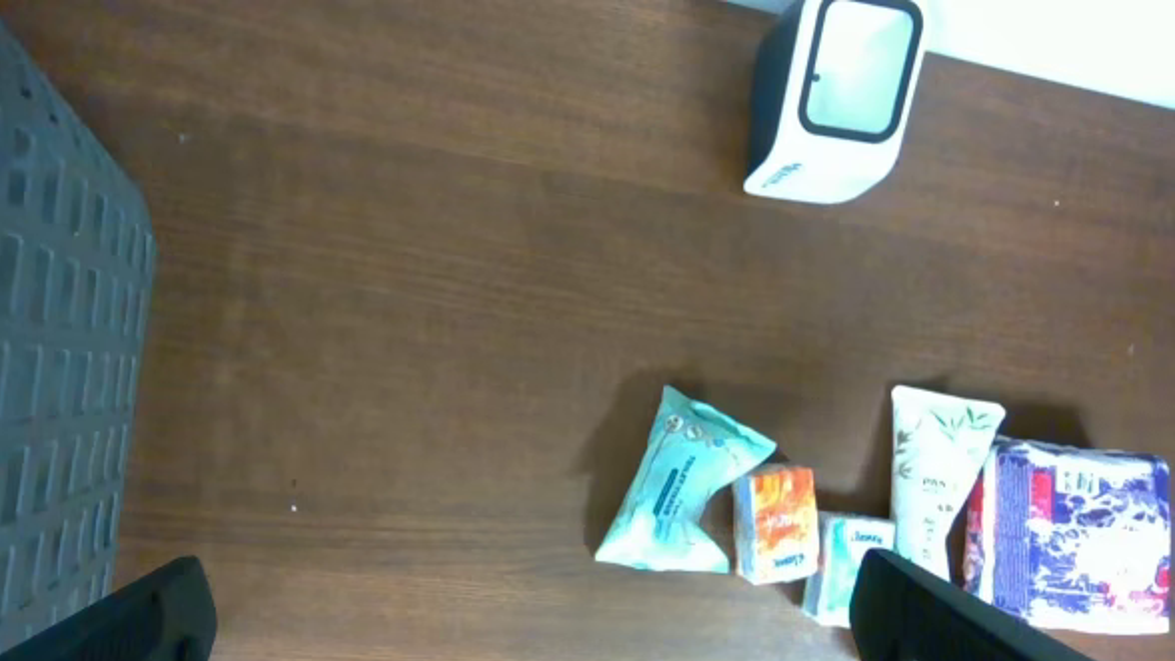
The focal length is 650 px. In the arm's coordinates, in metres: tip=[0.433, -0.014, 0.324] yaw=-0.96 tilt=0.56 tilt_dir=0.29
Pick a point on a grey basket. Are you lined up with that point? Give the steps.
Grey basket: pixel (22, 218)
Spot straight below the gripper: (436, 449)
Error right in the image: about -0.149 m
Error up in the image: about 0.090 m
Image right, in the arm's axes = (cos(yaw), sin(yaw)) = (cos(-0.96), sin(-0.96)) = (0.574, -0.819)
Image up, in the arm's axes = (-sin(yaw), cos(yaw)) = (0.819, 0.574)
Move = error right * image right + error up * image up = -0.149 * (0.574, -0.819) + 0.090 * (0.819, 0.574) = (-0.012, 0.174) m
Target = tip + move = (0.433, -0.014) + (-0.012, 0.174) = (0.421, 0.160) m
Distance to move = sqrt((-0.012)^2 + 0.174^2) = 0.174 m
Lined up (within 0.02 m)? 0.174 >= 0.02, so no
